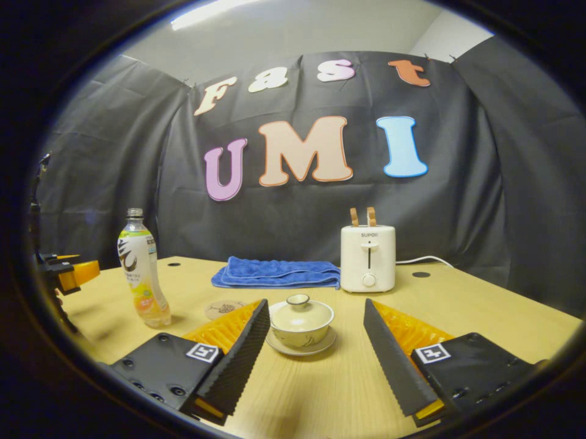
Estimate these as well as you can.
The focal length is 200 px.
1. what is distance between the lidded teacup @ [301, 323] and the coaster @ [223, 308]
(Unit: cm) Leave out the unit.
22.7
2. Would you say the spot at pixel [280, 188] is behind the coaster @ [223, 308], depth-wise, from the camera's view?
yes
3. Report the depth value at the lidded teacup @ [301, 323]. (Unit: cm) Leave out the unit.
20.1
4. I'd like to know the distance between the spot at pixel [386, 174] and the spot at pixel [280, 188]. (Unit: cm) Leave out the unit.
45.0
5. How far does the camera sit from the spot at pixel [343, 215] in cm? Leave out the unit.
77.1
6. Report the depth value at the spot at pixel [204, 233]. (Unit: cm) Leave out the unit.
95.8
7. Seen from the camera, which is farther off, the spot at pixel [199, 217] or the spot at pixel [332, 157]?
spot at pixel [199, 217]
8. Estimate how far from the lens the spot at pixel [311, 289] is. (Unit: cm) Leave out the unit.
49.5
